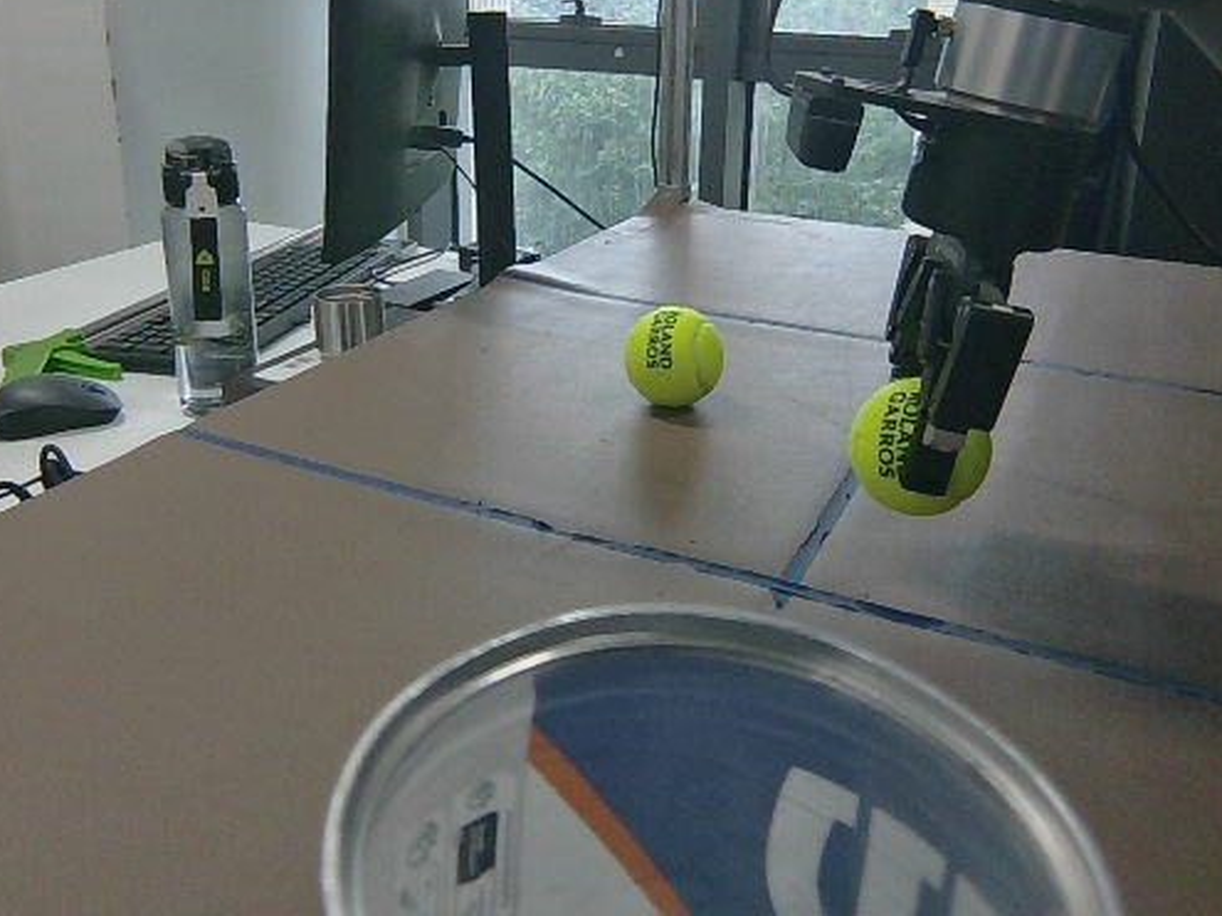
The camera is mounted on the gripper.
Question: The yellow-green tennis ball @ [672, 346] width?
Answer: Around 6.7 centimeters, I'd say.

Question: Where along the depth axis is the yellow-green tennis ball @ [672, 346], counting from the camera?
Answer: Looks like 77.1 centimeters.

